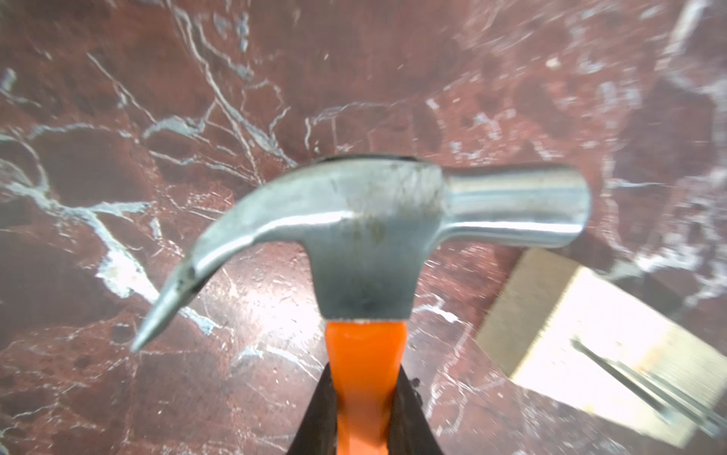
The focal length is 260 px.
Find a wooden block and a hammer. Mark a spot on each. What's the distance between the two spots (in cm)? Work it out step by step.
Wooden block: pixel (556, 304), depth ≈ 15.2 cm
Hammer: pixel (369, 211), depth ≈ 5.1 cm
Offset in the image plane ≈ 12.4 cm
Depth offset = 15.2 − 5.1 = 10.1 cm
Total distance = √(offset in the image plane² + depth offset²) = √(12.4² + 10.1²) = 16.0 cm
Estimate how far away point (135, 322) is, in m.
0.14
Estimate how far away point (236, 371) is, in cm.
16.3
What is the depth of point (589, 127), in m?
0.17
